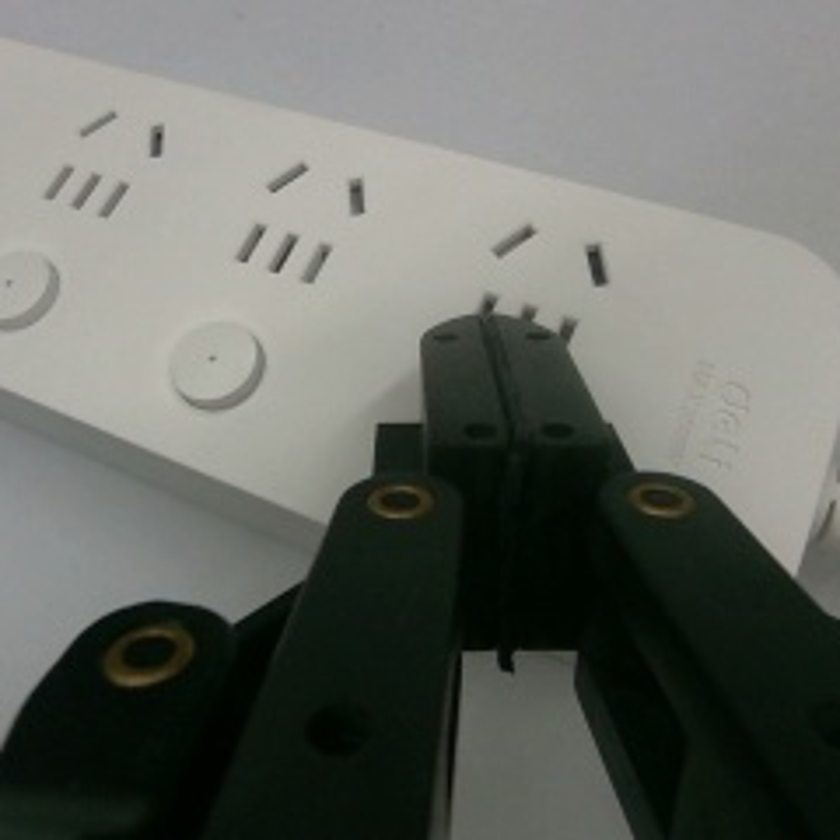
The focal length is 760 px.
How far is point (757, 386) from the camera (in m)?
0.11
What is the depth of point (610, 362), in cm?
11.5
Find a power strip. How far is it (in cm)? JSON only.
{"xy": [155, 257], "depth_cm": 13.2}
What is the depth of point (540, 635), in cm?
8.9
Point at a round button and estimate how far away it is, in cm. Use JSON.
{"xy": [215, 365], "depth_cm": 11.9}
